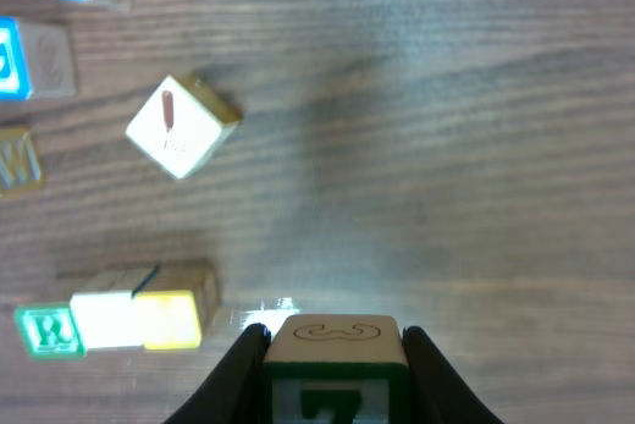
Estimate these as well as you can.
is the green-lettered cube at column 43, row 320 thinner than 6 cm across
yes
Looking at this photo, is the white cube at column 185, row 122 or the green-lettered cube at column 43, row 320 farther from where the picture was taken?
I think the green-lettered cube.
